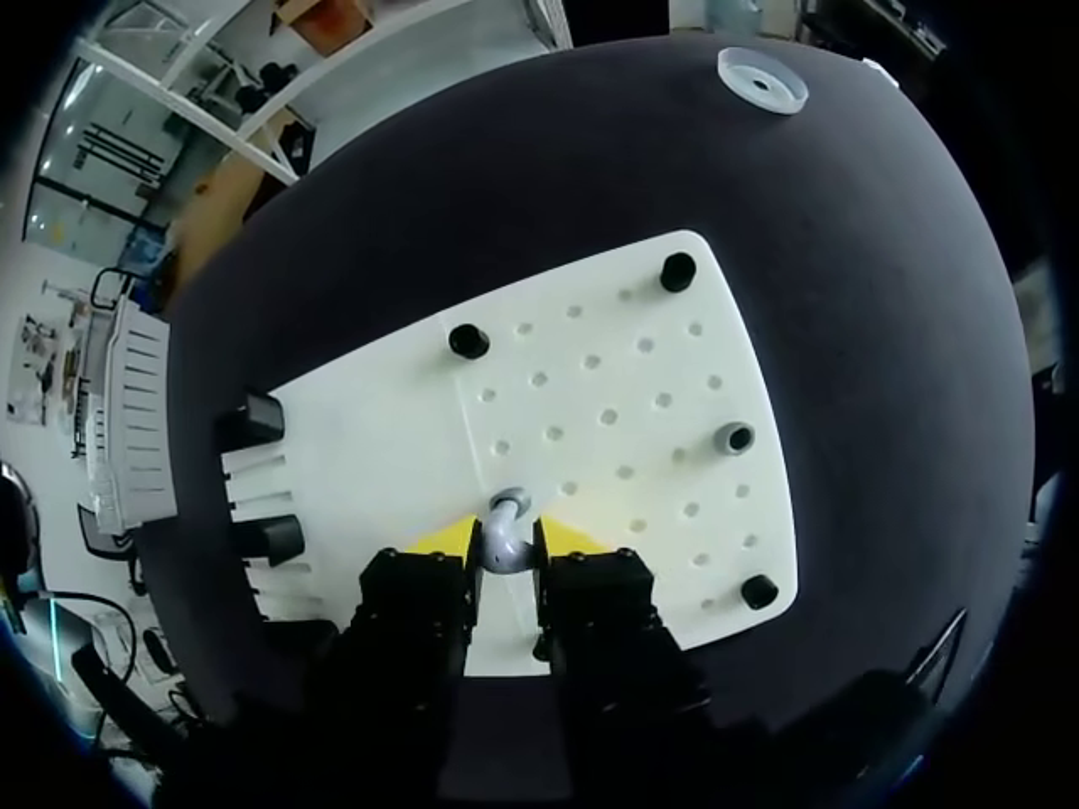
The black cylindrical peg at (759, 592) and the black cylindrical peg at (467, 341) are 0.146 m apart.
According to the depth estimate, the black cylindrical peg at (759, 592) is 0.093 m from the camera.
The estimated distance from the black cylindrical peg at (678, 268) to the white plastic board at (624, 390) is 0.049 m.
